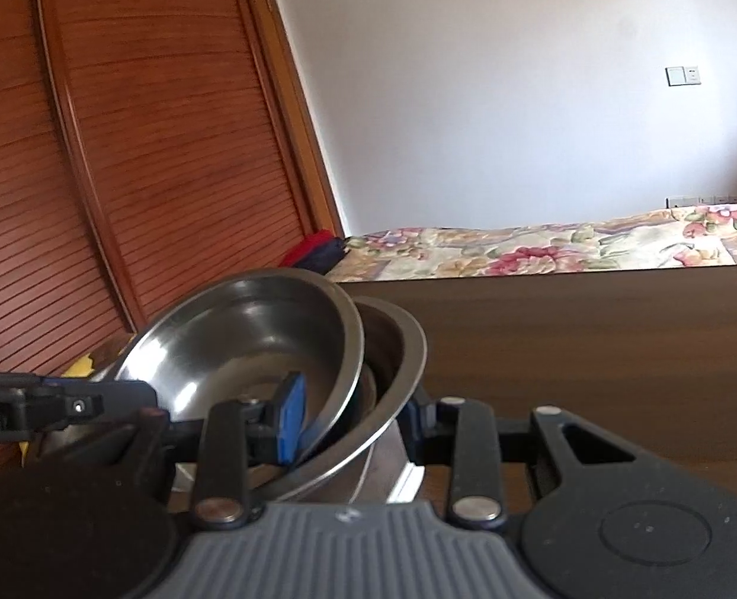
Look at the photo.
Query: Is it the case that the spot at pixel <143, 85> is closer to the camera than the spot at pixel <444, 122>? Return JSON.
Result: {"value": true}
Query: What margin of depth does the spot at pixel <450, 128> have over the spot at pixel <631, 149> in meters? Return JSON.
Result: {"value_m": 0.37}
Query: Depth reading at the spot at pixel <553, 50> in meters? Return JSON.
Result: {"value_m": 1.61}
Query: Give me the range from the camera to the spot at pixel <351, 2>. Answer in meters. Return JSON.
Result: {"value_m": 1.91}
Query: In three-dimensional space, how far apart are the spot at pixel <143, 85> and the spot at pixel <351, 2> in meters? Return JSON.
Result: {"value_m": 1.51}
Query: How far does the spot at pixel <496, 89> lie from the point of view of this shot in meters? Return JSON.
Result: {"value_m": 1.83}
